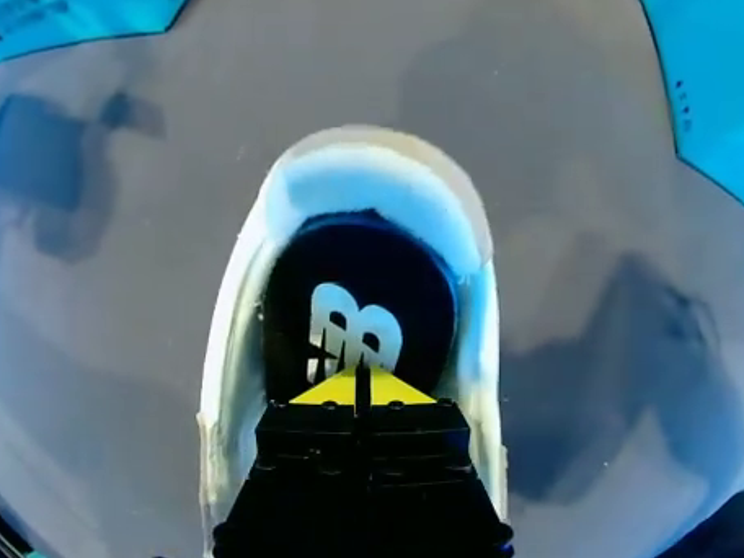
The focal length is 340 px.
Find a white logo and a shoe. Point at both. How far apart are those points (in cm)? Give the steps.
White logo: pixel (343, 325), depth ≈ 9.7 cm
Shoe: pixel (361, 260), depth ≈ 8.9 cm
Offset across the image ≈ 2.0 cm
Depth offset = 9.7 - 8.9 = 0.8 cm
Total distance = sqrt(offset across the image^2 + depth offset^2) = sqrt(2.0^2 + 0.8^2) = 2.2 cm
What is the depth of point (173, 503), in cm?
15.7
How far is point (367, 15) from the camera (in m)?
0.190
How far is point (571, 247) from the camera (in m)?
0.178
